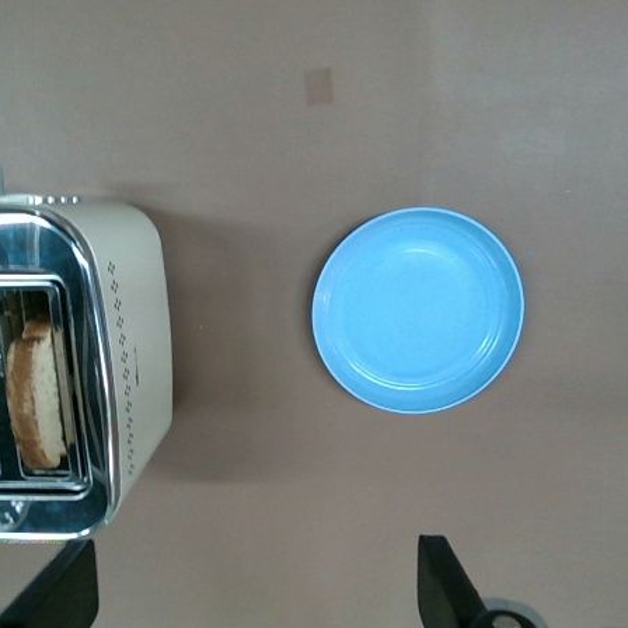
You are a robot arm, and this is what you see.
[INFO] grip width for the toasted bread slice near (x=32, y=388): 0.034m
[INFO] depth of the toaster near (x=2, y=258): 0.349m
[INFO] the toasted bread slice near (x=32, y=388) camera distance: 0.339m
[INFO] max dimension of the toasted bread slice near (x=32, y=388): 0.097m
